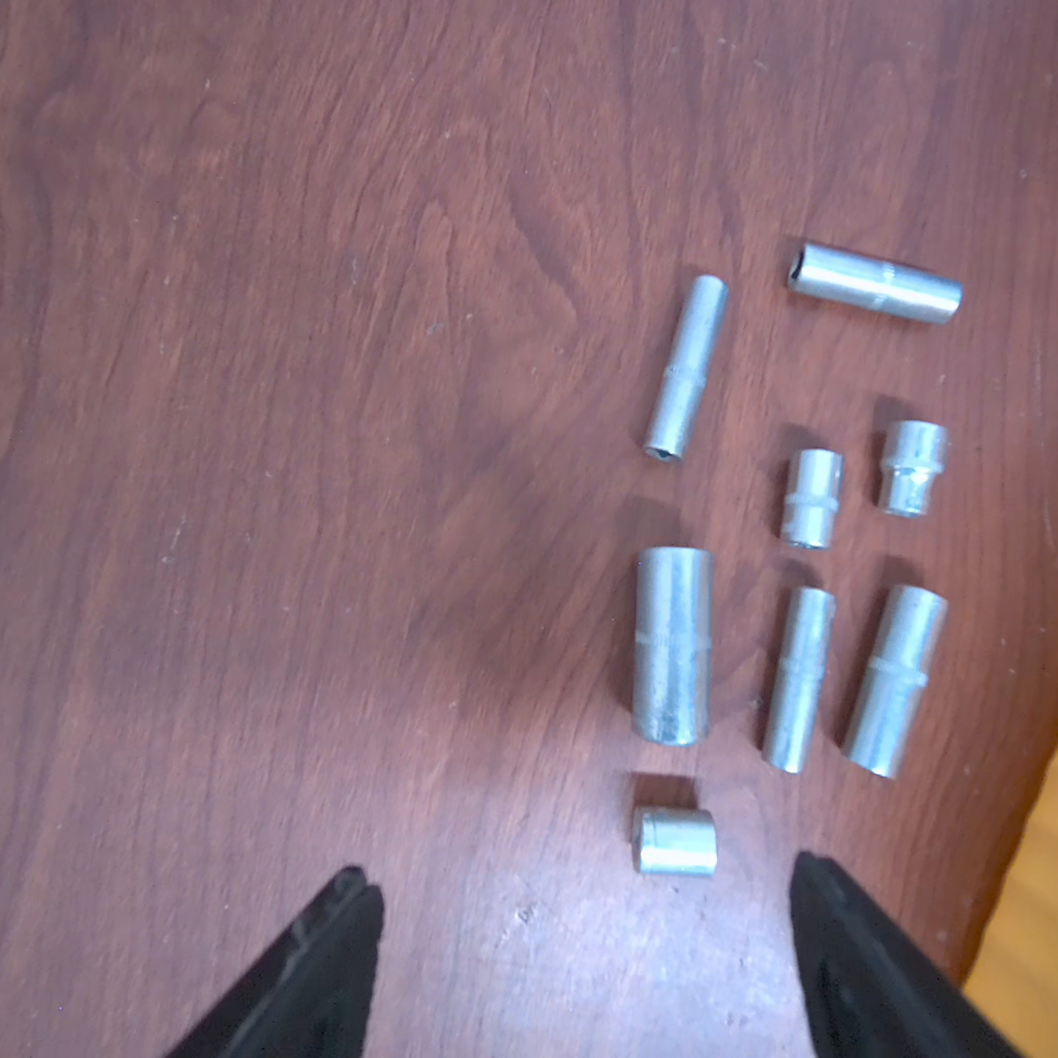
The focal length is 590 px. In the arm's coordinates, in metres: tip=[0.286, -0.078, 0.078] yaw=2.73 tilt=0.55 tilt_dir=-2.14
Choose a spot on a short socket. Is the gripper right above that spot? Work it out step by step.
Short socket: at (813, 479)
Where the gripper would land: (571, 753)
Gap right in the picture ~ 0.065 m
Gap up in the picture ~ 0.070 m
Picture right, in the arm's axes = (cos(yaw), sin(yaw)) = (cos(2.73), sin(2.73)) = (-0.916, 0.400)
Picture up, in the arm's axes = (-sin(yaw), cos(yaw)) = (-0.400, -0.916)
Move = gap right * picture right + gap up * picture up = 0.065 * (-0.916, 0.400) + 0.070 * (-0.400, -0.916) = (-0.088, -0.038) m
New position = tip + move = (0.286, -0.078) + (-0.088, -0.038) = (0.198, -0.116) m
Distance to move = sqrt((-0.088)**2 + (-0.038)**2) = 0.096 m
Lined up (within 0.02 m)? 0.096 >= 0.02, so no
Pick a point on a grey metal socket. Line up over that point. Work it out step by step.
Grey metal socket: at (672, 607)
Where the gripper would land: (571, 753)
Gap right in the picture ~ 0.024 m
Gap up in the picture ~ 0.038 m
Picture right, in the arm's axes = (cos(yaw), sin(yaw)) = (cos(2.73), sin(2.73)) = (-0.916, 0.400)
Picture up, in the arm's axes = (-sin(yaw), cos(yaw)) = (-0.400, -0.916)
Move = gap right * picture right + gap up * picture up = 0.024 * (-0.916, 0.400) + 0.038 * (-0.400, -0.916) = (-0.037, -0.025) m
New position = tip + move = (0.286, -0.078) + (-0.037, -0.025) = (0.249, -0.103) m
Distance to move = sqrt((-0.037)**2 + (-0.025)**2) = 0.045 m
Already lined up (within 0.02 m)? 0.045 >= 0.02, so no
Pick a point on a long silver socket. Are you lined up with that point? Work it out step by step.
Long silver socket: at (896, 677)
Where the gripper would land: (571, 753)
Gap right in the picture ~ 0.086 m
Gap up in the picture ~ 0.020 m
Picture right, in the arm's axes = (cos(yaw), sin(yaw)) = (cos(2.73), sin(2.73)) = (-0.916, 0.400)
Picture up, in the arm's axes = (-sin(yaw), cos(yaw)) = (-0.400, -0.916)
Move = gap right * picture right + gap up * picture up = 0.086 * (-0.916, 0.400) + 0.020 * (-0.400, -0.916) = (-0.087, 0.016) m
New position = tip + move = (0.286, -0.078) + (-0.087, 0.016) = (0.199, -0.062) m
Distance to move = sqrt((-0.087)**2 + 0.016**2) = 0.088 m
Lined up (within 0.02 m)? 0.088 >= 0.02, so no
